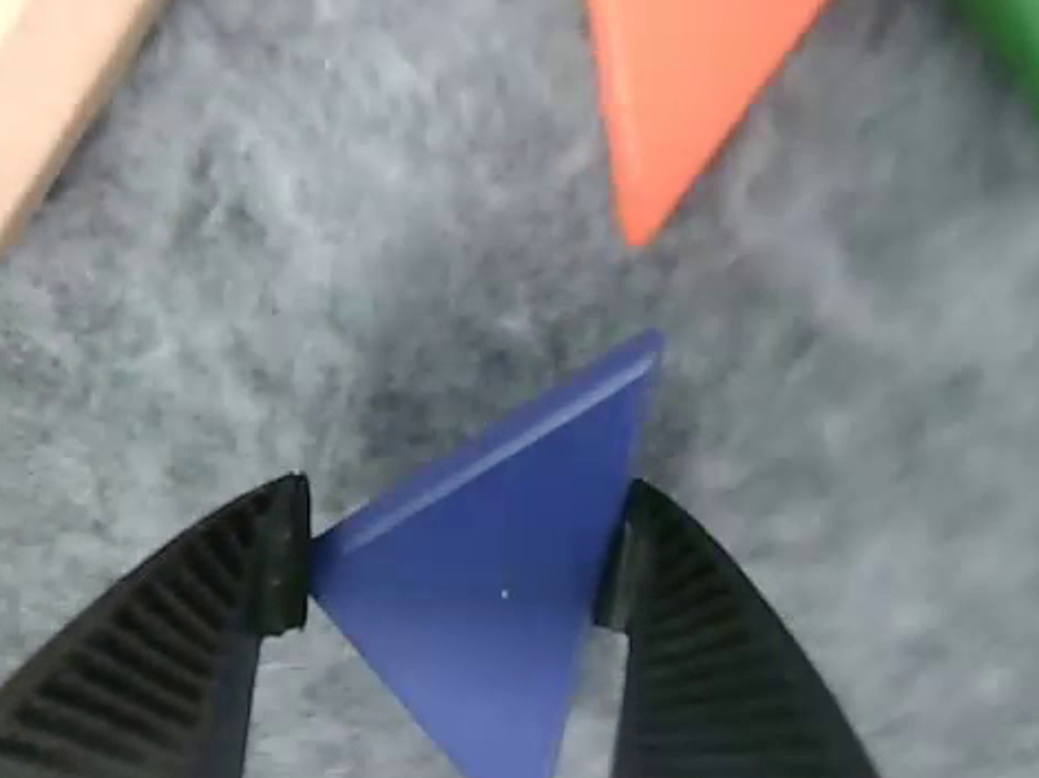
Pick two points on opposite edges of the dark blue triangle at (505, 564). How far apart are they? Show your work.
Actual size ≈ 3.1 cm
Edge pixels: (345, 519), (601, 591)
Size in the image = √((601 − 345)² + (591 − 519)²) = 266 px
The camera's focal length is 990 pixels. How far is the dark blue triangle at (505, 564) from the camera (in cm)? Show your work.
Depth = focal length × actual size / size in the image = 990 × 3.1 / 266 = 11.5 cm
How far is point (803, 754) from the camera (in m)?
0.083
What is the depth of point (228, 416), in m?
0.127
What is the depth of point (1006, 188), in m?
0.112
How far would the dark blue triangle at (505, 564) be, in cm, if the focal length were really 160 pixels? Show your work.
Depth = focal length × actual size / size in the image = 160 × 3.1 / 266 = 1.9 cm
